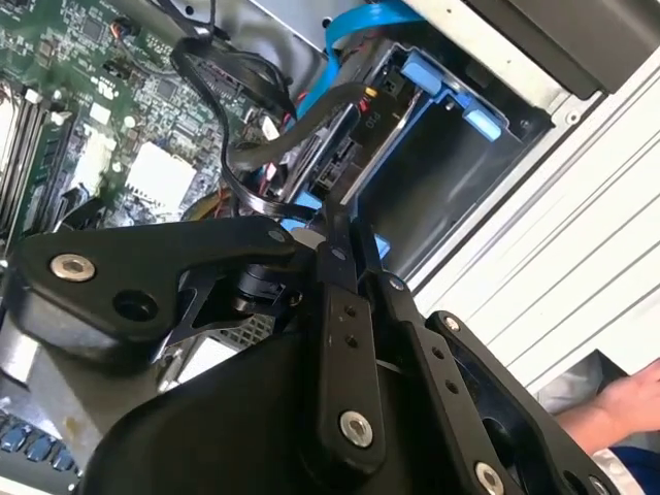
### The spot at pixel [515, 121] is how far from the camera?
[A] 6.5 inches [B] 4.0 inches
[A] 6.5 inches

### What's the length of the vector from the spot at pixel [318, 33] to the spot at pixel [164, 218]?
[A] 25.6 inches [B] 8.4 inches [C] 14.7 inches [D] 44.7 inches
[B] 8.4 inches

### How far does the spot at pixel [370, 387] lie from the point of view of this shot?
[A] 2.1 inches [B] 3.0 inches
[B] 3.0 inches

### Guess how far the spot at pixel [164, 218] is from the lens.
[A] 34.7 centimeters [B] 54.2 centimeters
[A] 34.7 centimeters

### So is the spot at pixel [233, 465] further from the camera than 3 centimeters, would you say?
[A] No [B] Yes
[B] Yes

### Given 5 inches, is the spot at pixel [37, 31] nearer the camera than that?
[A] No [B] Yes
[A] No

